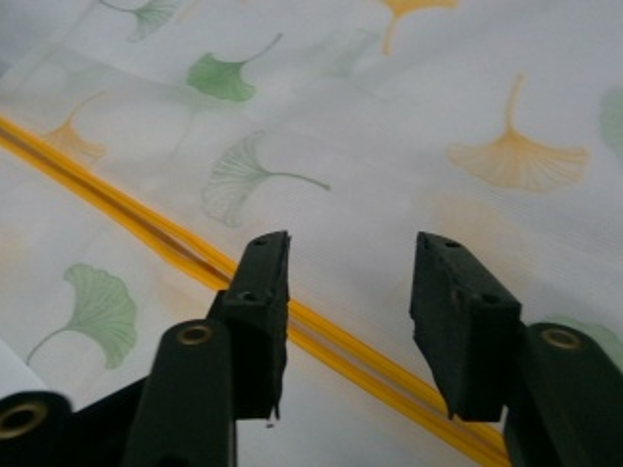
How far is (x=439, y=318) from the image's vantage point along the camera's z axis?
0.285 feet

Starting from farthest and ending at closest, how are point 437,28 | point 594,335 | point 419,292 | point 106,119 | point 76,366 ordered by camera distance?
point 106,119, point 437,28, point 76,366, point 594,335, point 419,292

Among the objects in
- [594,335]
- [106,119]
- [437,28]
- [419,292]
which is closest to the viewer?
[419,292]

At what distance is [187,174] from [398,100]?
113mm

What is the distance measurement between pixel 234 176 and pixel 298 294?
72mm

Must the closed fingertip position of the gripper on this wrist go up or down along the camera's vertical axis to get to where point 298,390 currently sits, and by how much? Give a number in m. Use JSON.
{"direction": "down", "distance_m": 0.054}

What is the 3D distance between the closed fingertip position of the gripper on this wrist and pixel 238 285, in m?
0.039

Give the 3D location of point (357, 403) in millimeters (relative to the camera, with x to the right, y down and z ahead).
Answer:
(17, 63, 156)

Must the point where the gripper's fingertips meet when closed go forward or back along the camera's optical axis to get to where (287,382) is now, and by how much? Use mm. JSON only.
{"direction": "forward", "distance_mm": 53}

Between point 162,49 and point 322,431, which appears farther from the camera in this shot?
point 162,49

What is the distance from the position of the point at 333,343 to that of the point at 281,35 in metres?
0.181

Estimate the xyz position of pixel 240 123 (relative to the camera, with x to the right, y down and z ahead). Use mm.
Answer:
(-38, -59, 227)

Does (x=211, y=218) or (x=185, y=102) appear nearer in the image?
(x=211, y=218)

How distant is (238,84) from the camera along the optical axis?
23.9 cm

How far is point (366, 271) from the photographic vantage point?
176mm

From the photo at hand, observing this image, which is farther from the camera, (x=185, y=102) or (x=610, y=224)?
(x=185, y=102)

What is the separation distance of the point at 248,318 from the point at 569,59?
203 millimetres

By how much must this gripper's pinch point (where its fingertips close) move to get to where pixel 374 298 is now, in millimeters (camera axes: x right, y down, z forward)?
(17, 20, 58)

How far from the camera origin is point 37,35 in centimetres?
30.9

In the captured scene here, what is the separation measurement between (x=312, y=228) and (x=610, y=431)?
0.483ft

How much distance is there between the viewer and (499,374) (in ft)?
0.240

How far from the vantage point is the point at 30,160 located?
25.2 centimetres

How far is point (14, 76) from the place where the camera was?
29.5 cm

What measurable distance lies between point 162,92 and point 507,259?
0.686ft

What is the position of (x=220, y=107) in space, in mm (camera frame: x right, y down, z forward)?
(-50, -70, 234)

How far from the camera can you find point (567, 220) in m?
0.166

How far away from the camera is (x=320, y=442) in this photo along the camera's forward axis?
6.04 inches
